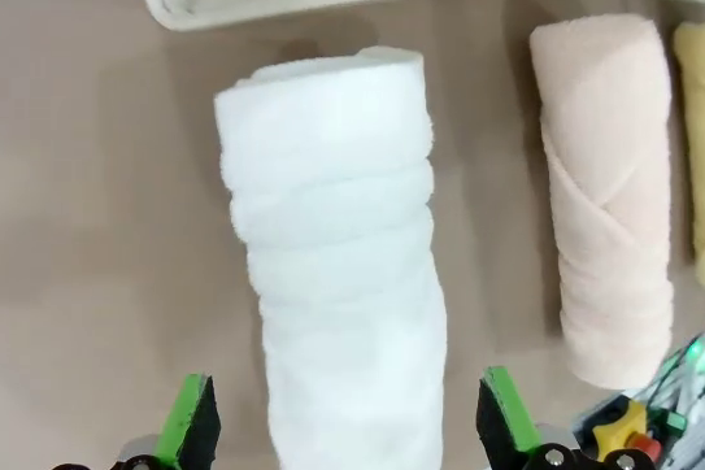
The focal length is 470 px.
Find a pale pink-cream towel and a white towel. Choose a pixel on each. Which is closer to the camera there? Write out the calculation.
Pale pink-cream towel: at (603, 74), depth ≈ 19.3 cm
White towel: at (325, 136), depth ≈ 15.2 cm
Compare the depths: 15.2 < 19.3
Answer: white towel
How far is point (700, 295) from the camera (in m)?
0.35
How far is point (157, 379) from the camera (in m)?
0.23
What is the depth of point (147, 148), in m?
0.20
